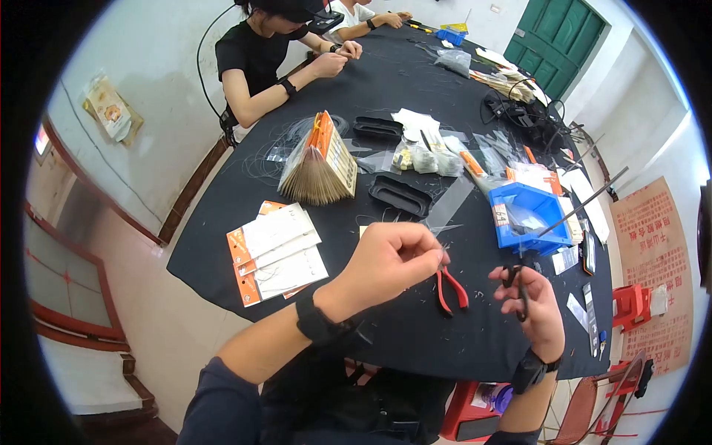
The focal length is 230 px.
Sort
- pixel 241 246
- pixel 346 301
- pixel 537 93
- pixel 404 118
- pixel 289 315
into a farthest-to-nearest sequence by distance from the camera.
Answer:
pixel 537 93
pixel 404 118
pixel 241 246
pixel 289 315
pixel 346 301

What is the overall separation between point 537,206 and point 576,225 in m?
0.175

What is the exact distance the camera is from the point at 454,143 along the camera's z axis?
0.491m

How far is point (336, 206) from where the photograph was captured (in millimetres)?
391

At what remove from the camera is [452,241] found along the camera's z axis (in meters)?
0.395

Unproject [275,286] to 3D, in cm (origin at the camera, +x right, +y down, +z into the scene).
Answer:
(-14.0, 7.3, 31.4)

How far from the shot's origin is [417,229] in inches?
8.80

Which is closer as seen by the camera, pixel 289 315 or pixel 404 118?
pixel 289 315

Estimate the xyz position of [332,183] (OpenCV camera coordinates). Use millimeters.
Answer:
(-58, -84, 348)

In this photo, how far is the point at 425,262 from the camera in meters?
0.208

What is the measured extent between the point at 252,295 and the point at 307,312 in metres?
0.137

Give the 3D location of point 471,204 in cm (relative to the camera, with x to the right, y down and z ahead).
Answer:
(21.0, -6.8, 43.4)

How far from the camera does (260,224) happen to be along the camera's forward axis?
34.7cm

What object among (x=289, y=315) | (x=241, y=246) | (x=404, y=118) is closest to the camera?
(x=289, y=315)

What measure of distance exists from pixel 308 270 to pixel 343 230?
0.088 metres

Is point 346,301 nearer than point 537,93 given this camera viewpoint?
Yes

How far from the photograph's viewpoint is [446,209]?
0.417 m

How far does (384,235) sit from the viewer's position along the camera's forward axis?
22.0cm

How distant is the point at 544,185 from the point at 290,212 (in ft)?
2.085

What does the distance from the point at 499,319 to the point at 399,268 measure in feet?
0.891

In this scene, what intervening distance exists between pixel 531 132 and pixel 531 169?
165 millimetres

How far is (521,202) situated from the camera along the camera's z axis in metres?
0.425

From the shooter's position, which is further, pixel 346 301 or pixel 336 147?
pixel 336 147
